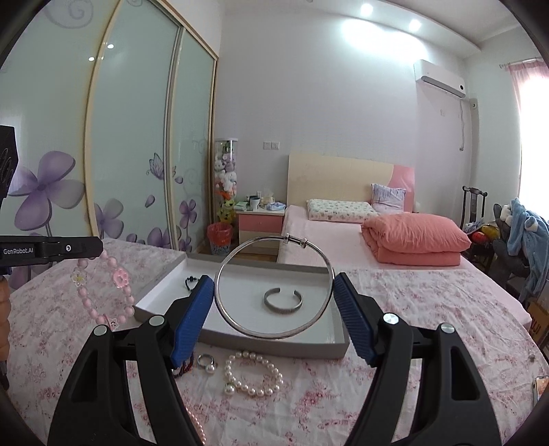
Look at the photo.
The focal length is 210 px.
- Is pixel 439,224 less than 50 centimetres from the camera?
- No.
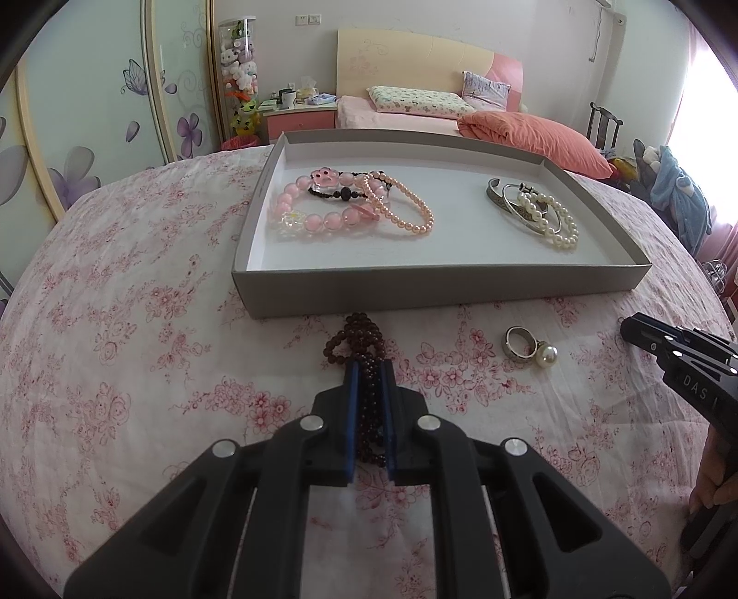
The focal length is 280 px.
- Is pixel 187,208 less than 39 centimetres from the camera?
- Yes.
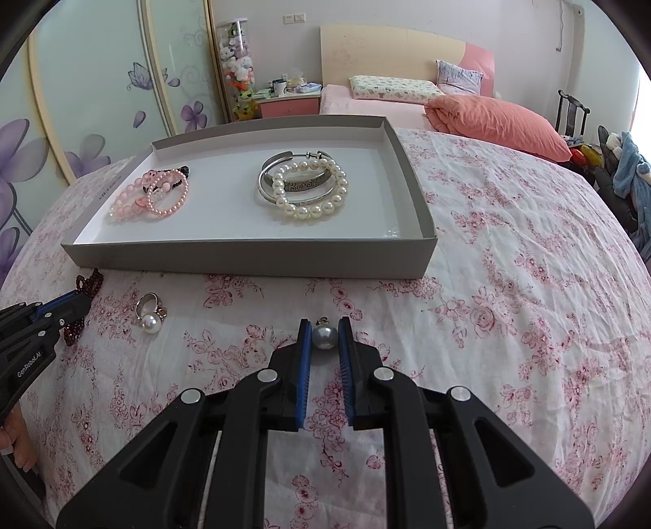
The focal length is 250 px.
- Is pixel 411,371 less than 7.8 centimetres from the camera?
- No.
